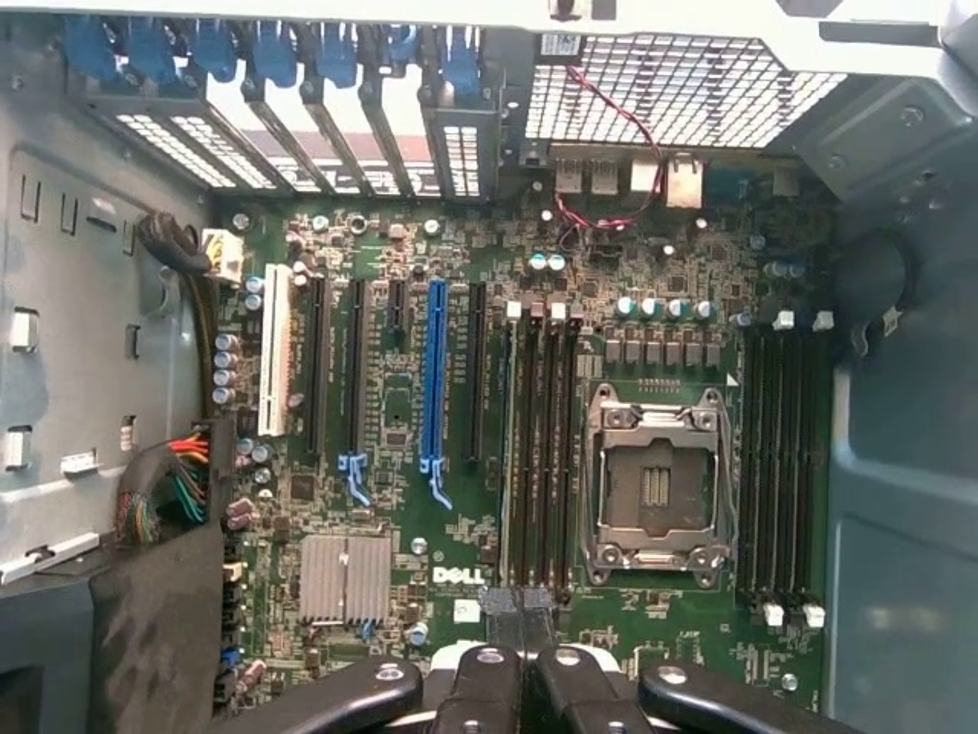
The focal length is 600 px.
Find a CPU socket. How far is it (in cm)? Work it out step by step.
Position in the image: (657, 503)
Edges: (654, 569), (661, 405)
Size in the image = √((661 - 654)² + (569 - 405)²) = 164 px
Physical size ≈ 8.4 cm
Depth = focal length · physical size / size in the image = 600 · 8.4 / 164 = 30.7 cm
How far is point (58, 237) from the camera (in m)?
0.21
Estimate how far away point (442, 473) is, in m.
0.31
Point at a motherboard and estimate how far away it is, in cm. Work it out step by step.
Position in the image: (480, 398)
Edges: (240, 438), (825, 440)
Size in the image = √((825 - 240)² + (440 - 438)²) = 585 px
Physical size ≈ 30.4 cm
Depth = focal length · physical size / size in the image = 600 · 30.4 / 585 = 31.2 cm
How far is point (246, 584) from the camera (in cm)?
31.2
